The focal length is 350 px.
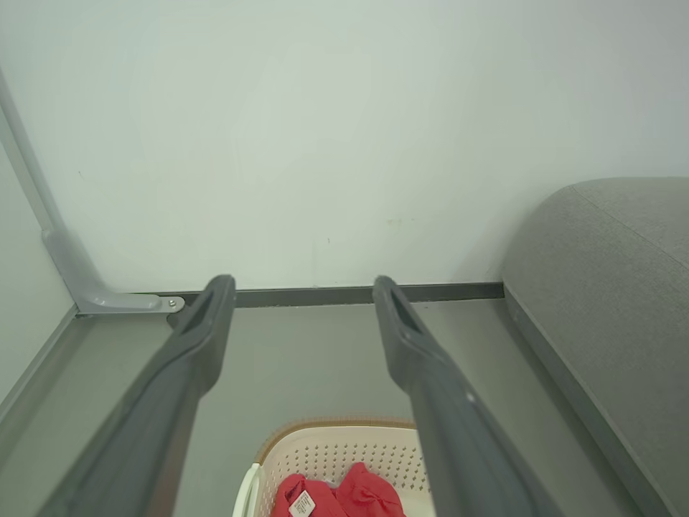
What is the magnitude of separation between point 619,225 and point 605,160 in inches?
8.65

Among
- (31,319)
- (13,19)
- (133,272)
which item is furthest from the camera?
(133,272)

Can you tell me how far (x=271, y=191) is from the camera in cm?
61.5

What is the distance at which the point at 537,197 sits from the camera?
713mm

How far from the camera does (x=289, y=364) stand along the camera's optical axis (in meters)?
0.647

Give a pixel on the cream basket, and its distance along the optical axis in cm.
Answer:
(335,452), 44.7 cm

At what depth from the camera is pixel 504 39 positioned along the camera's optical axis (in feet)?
1.778

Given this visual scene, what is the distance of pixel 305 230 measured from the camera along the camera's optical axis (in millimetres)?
672

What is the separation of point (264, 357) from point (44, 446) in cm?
38.1

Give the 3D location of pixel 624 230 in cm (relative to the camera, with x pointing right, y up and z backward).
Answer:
(39.6, 4.0, -52.3)

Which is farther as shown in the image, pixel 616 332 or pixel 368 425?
pixel 616 332

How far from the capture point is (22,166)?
19.07 inches

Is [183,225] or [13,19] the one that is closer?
[13,19]

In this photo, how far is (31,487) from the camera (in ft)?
1.334

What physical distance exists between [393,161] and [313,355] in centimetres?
39.0

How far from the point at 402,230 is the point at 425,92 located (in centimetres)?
25.2

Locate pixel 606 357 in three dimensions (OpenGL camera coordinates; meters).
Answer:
(0.366, -0.139, -0.507)

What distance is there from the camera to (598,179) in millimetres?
663
